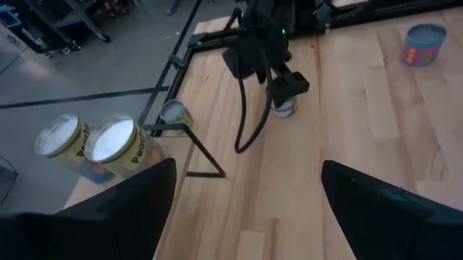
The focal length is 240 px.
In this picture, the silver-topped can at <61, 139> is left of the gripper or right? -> left
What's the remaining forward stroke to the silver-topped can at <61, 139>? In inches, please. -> 7.2 inches
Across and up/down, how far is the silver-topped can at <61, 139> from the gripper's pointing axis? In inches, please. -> 9.2 inches to the left, 2.2 inches down
